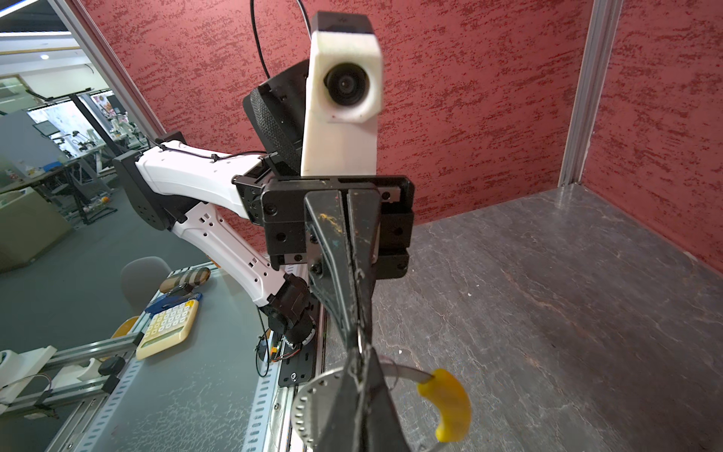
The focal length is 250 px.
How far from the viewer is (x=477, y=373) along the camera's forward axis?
41.6 centimetres

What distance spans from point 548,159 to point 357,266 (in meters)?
0.817

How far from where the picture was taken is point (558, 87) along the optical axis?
609 mm

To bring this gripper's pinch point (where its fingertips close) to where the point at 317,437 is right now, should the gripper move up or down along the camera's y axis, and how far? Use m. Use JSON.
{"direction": "down", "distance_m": 0.100}

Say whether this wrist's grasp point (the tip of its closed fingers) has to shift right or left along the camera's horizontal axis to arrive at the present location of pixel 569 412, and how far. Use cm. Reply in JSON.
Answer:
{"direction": "right", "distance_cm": 29.5}

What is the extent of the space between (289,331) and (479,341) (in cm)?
35.7

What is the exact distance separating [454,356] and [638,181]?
546mm

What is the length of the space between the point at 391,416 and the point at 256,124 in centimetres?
24.1

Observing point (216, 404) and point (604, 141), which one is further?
point (604, 141)

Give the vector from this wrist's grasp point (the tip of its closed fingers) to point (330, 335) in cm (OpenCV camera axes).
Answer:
(-5.6, 18.3, 45.0)

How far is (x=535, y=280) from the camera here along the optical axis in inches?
20.17

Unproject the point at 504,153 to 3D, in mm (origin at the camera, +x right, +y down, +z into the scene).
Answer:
(401, -168, 692)

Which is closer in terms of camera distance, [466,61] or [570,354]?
[570,354]

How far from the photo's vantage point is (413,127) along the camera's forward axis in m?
0.642

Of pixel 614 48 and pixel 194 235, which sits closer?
pixel 194 235

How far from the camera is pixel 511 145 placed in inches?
26.79

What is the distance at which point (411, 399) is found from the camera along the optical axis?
414 millimetres

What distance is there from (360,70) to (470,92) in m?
0.596

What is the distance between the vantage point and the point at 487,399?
386 millimetres

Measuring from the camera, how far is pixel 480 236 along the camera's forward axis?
0.638 metres

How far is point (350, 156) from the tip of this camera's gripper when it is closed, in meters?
0.114

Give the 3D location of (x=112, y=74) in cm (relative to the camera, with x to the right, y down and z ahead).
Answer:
(-51.7, -28.6, 53.4)

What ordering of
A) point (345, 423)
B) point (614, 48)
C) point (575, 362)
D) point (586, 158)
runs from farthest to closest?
point (586, 158), point (614, 48), point (575, 362), point (345, 423)

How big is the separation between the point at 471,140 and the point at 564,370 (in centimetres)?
49.8

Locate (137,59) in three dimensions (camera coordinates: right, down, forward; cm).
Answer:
(-46.9, -32.0, 54.1)

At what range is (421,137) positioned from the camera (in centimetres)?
65.7

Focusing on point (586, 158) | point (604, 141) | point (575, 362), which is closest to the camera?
point (575, 362)
